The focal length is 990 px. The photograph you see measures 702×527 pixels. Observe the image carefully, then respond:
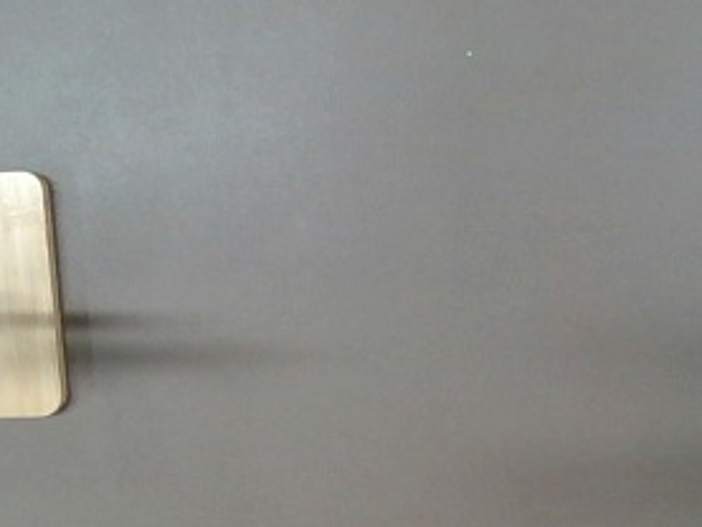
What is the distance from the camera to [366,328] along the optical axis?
2.109ft

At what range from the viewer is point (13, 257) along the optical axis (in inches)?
25.66

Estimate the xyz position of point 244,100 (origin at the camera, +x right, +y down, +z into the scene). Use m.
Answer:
(-0.067, -0.102, 0.641)

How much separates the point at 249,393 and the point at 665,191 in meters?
0.299

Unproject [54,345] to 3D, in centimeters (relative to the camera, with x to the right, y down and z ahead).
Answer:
(-19.5, 5.5, 65.3)

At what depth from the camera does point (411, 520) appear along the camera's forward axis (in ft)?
2.121

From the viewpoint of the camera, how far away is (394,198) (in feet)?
2.093

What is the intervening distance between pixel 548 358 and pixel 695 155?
159mm

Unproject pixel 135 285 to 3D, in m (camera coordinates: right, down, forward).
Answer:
(-0.140, 0.015, 0.651)

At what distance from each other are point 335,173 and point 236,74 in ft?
0.288

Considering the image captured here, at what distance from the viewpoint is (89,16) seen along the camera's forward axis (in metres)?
0.645

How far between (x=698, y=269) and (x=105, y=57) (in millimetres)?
403

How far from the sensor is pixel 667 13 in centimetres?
62.1

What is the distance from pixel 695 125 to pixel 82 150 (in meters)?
0.391

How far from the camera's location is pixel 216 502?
0.655m

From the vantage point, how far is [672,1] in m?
0.621

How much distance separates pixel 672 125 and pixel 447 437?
24.6 cm

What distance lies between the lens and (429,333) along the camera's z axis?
64.0 cm
